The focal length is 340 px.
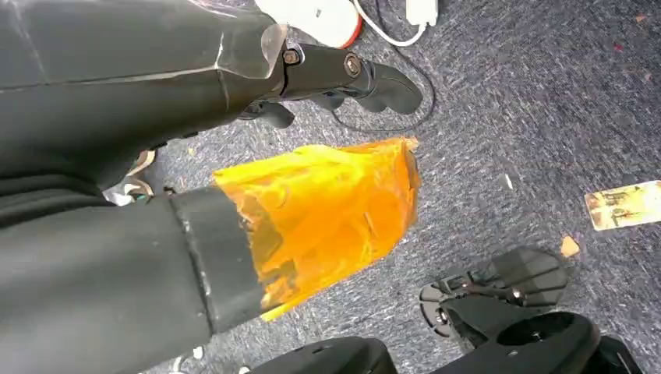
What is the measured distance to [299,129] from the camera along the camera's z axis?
0.78m

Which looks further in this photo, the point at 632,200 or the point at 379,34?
the point at 379,34

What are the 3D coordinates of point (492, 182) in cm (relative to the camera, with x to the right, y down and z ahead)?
(26.5, -1.0, 56.4)

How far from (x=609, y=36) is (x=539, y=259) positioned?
346 mm

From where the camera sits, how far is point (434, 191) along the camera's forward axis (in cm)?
61.7

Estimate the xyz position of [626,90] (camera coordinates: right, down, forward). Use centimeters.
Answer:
(41.4, -14.0, 47.1)

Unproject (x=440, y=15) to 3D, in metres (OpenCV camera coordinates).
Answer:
(0.194, -0.320, 0.614)

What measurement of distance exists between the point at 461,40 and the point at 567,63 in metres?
0.17

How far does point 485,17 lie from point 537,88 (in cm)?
15.7

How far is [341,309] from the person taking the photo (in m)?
0.72

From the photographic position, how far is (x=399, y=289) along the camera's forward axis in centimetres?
65.5

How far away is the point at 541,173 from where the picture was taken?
0.53 m

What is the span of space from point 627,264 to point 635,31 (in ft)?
1.09

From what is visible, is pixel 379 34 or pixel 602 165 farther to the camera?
pixel 379 34

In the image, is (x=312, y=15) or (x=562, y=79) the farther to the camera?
(x=312, y=15)

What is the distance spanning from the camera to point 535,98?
1.743 feet

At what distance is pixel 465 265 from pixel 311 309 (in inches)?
14.41

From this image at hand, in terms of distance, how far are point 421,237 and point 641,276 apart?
317 millimetres

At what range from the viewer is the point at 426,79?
0.63m

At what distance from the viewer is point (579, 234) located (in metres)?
0.50

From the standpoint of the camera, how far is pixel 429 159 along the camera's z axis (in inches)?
24.49
